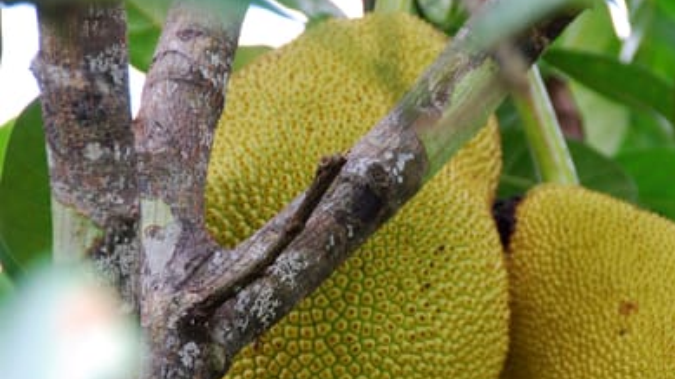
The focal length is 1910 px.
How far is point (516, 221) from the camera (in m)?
1.497
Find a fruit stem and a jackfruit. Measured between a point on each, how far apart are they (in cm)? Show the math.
Fruit stem: pixel (543, 132), depth: about 158.6 cm
Jackfruit: pixel (377, 303), depth: about 130.5 cm
Difference in the image plane: about 18.8 cm
Depth difference = 158.6 - 130.5 = 28.1 cm
Total distance = sqrt(difference in the image plane^2 + depth difference^2) = sqrt(18.8^2 + 28.1^2) = 33.8 cm
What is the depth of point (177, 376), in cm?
104.4
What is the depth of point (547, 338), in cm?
143.1
